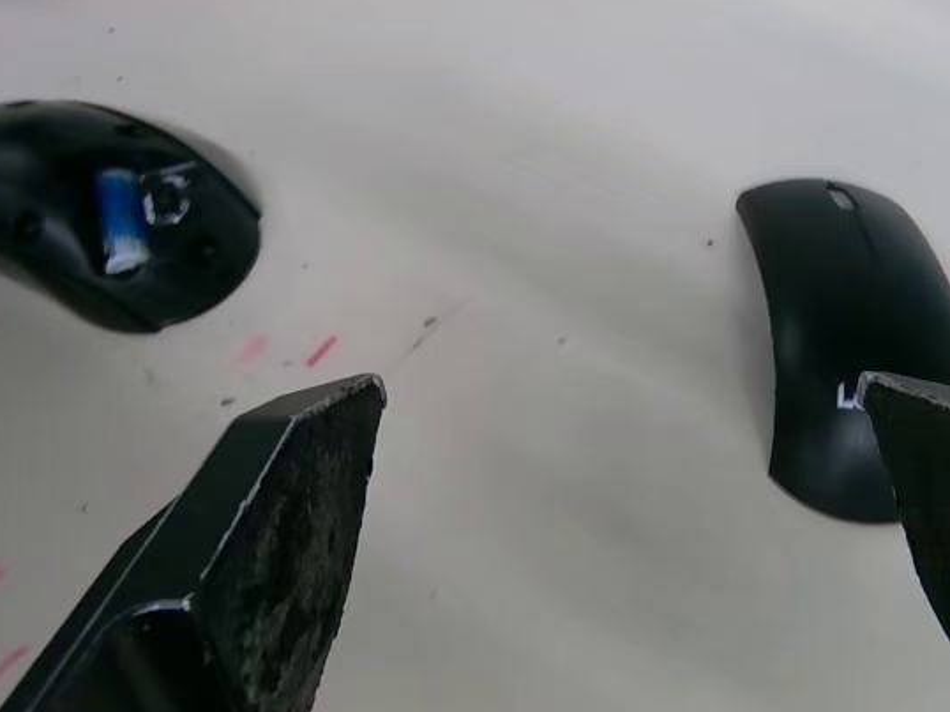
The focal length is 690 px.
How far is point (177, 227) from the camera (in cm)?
20.3
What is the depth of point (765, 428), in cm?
19.9
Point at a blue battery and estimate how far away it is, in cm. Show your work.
Position in the image: (120, 204)
Endpoints: (119, 168), (127, 270)
Size in the image = sqrt((127 - 119)**2 + (270 - 168)**2) = 102 px
True size ~ 3.0 cm
Distance from the camera = focal length * true size / size in the image = 690 * 3.0 / 102 = 20.3 cm
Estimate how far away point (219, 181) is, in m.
0.22
